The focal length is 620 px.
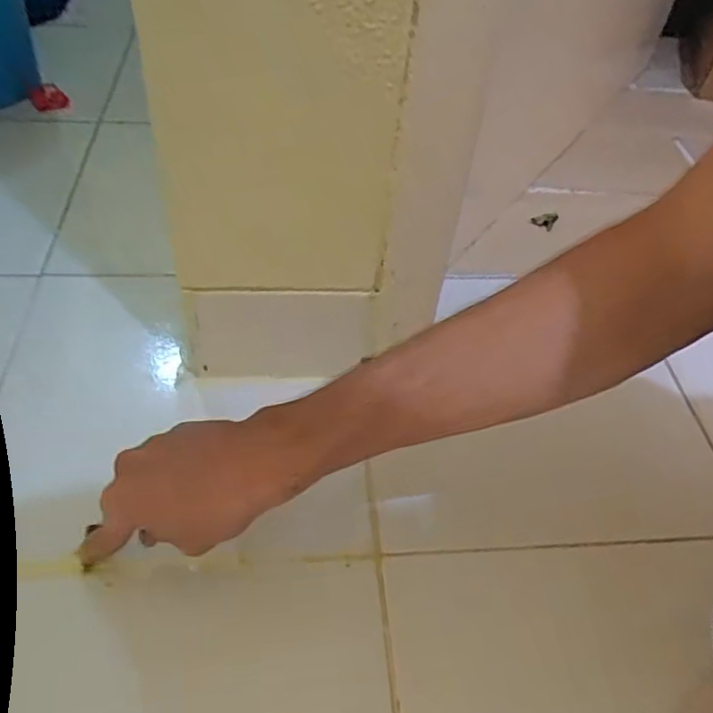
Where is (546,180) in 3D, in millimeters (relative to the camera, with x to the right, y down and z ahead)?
(237, -220, 780)

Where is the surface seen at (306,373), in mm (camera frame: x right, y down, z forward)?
(-44, 15, 541)

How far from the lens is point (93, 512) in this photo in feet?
1.552

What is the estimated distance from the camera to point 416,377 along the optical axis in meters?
0.326

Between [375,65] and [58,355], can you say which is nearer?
[375,65]

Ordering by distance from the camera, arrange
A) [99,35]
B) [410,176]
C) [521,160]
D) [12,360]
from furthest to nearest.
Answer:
[99,35] > [521,160] > [12,360] > [410,176]

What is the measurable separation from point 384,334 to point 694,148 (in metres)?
0.619

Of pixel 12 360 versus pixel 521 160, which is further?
pixel 521 160

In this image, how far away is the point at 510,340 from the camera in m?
0.322

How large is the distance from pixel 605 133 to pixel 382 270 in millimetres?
559

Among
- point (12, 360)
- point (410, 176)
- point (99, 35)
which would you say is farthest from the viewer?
point (99, 35)

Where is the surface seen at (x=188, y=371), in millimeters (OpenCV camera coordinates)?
(-143, 12, 531)

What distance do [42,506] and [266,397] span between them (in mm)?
192

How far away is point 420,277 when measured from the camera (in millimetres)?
467

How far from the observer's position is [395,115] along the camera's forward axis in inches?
14.51

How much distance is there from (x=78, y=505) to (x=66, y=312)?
230mm

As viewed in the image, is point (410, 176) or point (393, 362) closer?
point (393, 362)

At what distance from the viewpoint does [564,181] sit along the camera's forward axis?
787 millimetres

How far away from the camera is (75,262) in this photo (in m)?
0.612

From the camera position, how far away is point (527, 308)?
0.322 metres

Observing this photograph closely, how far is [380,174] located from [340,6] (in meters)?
0.104

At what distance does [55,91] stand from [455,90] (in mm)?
665

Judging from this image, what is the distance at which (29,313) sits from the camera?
0.609 meters
